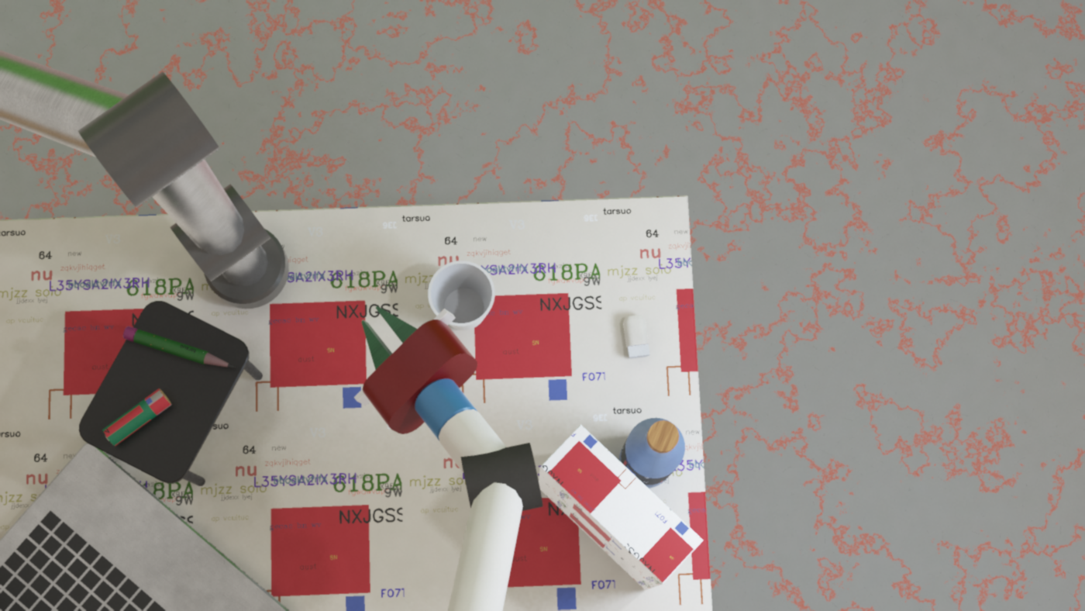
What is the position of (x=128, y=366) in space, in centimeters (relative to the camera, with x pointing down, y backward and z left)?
(6.3, -165.1, 42.6)

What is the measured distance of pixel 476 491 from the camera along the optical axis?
138.0cm

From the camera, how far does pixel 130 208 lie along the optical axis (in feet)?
8.348

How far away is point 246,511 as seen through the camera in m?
1.757

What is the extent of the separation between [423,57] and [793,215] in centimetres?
64.7

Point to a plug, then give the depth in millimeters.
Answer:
[636, 336], 1782 millimeters

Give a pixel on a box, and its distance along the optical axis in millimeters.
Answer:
(616, 509), 1537 millimeters

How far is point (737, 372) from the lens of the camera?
98.50 inches

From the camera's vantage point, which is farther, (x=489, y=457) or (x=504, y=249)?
(x=504, y=249)

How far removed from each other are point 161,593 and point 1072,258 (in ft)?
5.060

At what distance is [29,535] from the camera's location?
5.697ft

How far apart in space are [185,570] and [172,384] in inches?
8.69

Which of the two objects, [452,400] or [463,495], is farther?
[463,495]

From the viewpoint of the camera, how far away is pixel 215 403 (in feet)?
5.395

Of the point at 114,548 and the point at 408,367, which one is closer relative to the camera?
the point at 408,367

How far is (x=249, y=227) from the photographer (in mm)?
1617

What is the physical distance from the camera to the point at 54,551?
173.3cm

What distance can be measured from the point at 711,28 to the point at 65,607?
142.1cm

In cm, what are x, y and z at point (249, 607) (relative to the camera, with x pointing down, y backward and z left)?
(32.4, -172.4, 31.5)
